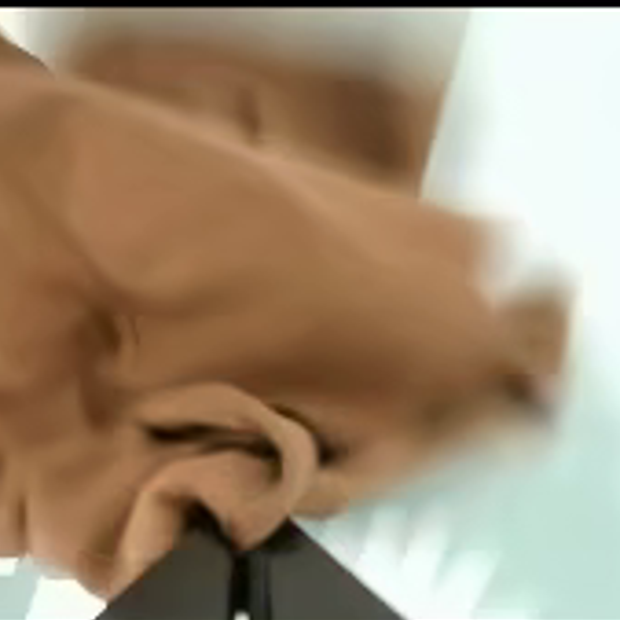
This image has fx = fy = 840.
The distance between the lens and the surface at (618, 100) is 10.6in.
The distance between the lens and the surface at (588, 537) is 11.2in.
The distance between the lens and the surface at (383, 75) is 11.3in.
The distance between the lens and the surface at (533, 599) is 11.5in.
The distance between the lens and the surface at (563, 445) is 11.1in.
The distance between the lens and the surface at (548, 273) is 11.0in.
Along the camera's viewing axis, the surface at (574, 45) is 10.7in out.
